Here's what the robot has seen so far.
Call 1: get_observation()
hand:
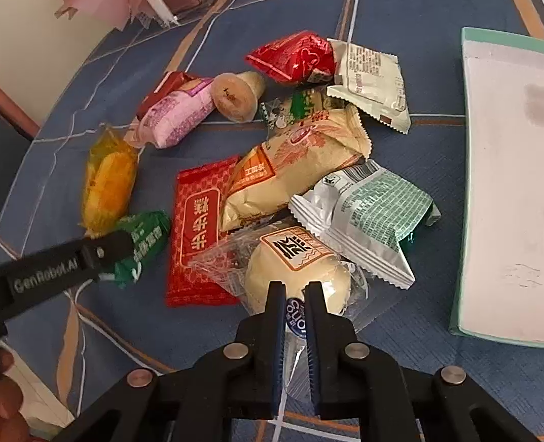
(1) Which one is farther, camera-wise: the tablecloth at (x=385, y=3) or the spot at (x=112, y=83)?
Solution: The spot at (x=112, y=83)
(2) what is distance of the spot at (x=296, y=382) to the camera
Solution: Approximately 6.3 inches
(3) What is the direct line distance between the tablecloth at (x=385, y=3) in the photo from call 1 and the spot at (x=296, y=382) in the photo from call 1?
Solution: Approximately 14.4 inches
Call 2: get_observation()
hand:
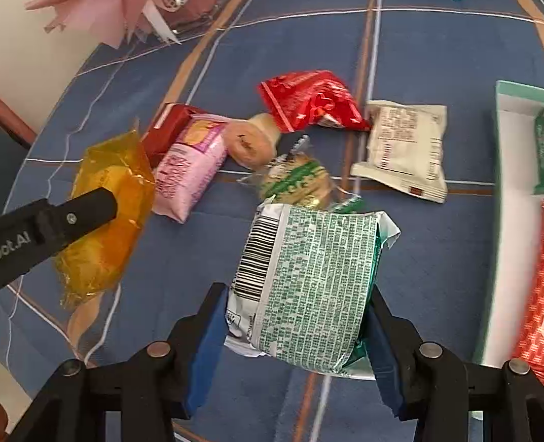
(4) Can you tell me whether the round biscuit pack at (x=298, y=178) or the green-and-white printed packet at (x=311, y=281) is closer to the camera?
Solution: The green-and-white printed packet
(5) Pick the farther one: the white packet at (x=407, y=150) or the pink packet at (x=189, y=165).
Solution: The pink packet
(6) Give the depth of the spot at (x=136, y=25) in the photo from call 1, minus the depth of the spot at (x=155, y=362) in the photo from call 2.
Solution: 18.5 inches
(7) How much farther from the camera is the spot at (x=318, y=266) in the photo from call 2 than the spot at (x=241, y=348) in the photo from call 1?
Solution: 1.3 inches
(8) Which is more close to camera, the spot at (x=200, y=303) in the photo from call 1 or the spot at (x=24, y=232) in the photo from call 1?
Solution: The spot at (x=200, y=303) in the photo from call 1
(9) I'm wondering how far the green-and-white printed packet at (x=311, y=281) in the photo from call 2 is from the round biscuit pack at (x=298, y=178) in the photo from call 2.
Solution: Approximately 4.7 inches
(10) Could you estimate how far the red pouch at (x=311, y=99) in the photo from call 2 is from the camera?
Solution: Approximately 8.4 inches
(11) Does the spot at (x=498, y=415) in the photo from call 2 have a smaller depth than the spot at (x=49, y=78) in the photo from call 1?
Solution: Yes
